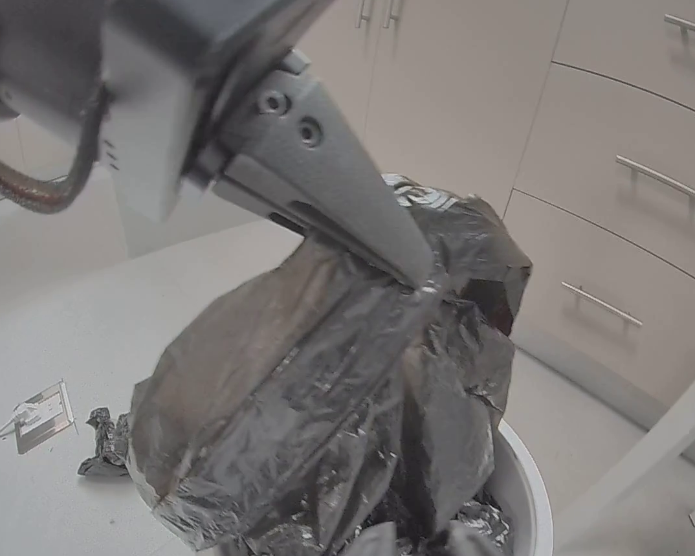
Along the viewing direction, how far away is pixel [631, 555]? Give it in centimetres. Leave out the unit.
27.0
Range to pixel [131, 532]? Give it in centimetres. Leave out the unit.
32.7
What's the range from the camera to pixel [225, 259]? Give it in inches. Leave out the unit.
37.0
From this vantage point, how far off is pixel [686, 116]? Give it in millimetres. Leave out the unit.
308
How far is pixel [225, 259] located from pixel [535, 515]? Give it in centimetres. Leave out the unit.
92.9
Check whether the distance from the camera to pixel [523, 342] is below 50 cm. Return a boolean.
false
